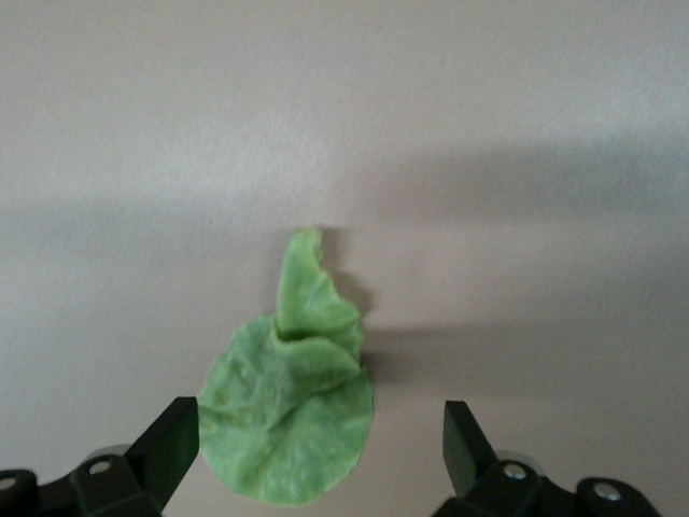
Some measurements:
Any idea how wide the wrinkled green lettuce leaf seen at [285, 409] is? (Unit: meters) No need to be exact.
Maybe 0.08 meters.
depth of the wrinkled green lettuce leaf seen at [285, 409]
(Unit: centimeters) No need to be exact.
Depth: 21 centimeters.
